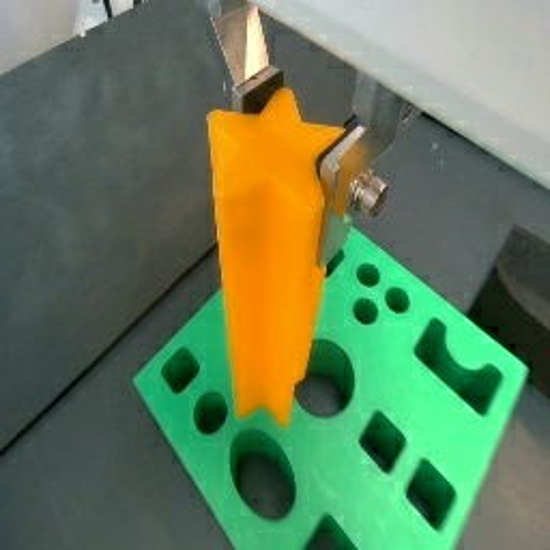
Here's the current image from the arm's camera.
Relative to the camera, point (233,243) sits at a depth of 12 cm.
The straight-line distance between point (495,512) and point (149,147) is 40 cm.
Point (495,512) is at a depth of 26 cm.
The 3D distance between point (420,89) and point (304,203) comes to 4 cm.
Of point (420,89) and point (366,153), the one sitting further away is point (366,153).
Point (149,147) is at a depth of 35 cm.
